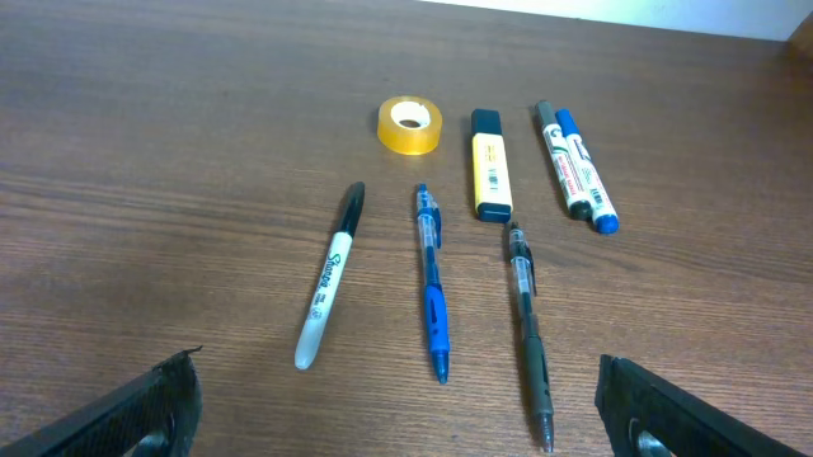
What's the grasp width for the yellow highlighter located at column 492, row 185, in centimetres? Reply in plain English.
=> The width across the yellow highlighter located at column 492, row 185 works out to 2.4 centimetres.
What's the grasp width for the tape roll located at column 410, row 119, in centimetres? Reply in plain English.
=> The width across the tape roll located at column 410, row 119 works out to 5.1 centimetres.
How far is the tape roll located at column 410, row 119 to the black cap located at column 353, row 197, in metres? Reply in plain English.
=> The distance separating the tape roll located at column 410, row 119 and the black cap located at column 353, row 197 is roughly 0.102 metres.
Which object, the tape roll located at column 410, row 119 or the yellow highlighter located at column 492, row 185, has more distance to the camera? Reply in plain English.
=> Looking at the tape roll located at column 410, row 119 and the yellow highlighter located at column 492, row 185, the one further back is the tape roll.
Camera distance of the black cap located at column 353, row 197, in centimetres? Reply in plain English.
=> The distance from the camera to the black cap located at column 353, row 197 is 28.7 centimetres.
